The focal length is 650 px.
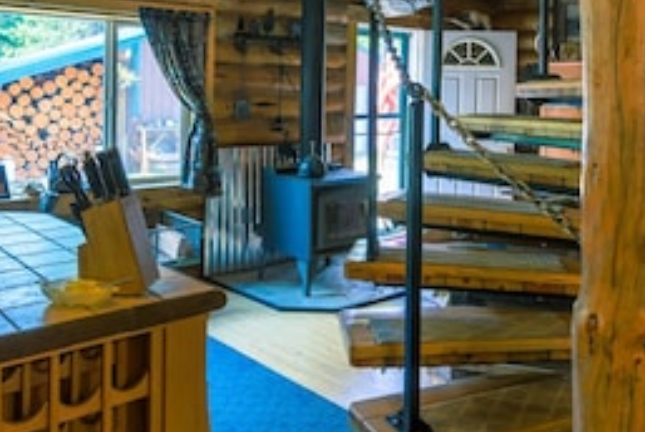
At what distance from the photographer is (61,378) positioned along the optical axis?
63.9 inches

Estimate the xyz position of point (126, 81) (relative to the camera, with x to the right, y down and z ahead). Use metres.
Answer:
(-1.50, -1.06, 4.92)

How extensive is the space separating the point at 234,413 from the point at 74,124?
2.53 metres

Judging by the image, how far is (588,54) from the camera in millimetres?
1536

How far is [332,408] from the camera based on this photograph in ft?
11.3

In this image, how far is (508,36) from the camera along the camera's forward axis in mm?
6483

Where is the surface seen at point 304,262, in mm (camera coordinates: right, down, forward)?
(-125, 306, 4979)

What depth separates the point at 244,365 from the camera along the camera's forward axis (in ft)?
12.8

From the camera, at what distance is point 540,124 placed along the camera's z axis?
288cm

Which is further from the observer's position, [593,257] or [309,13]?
[309,13]

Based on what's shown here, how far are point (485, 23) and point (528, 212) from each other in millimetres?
4918

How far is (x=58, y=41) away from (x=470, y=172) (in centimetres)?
326

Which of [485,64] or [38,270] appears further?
[485,64]

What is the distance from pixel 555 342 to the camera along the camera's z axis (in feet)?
7.07

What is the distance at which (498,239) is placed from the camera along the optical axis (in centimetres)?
276

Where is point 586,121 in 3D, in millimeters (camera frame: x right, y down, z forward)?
(648, -239, 1574)

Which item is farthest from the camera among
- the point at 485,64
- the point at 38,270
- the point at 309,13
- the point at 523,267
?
the point at 485,64

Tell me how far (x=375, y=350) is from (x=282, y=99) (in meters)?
3.87

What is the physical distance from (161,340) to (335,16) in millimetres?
4782

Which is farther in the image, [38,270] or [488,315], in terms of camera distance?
[488,315]

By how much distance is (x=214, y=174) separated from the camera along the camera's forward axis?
519 centimetres

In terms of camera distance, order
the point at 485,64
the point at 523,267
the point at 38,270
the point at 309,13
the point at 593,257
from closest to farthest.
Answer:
the point at 593,257 → the point at 38,270 → the point at 523,267 → the point at 309,13 → the point at 485,64

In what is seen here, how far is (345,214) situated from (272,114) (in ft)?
3.94
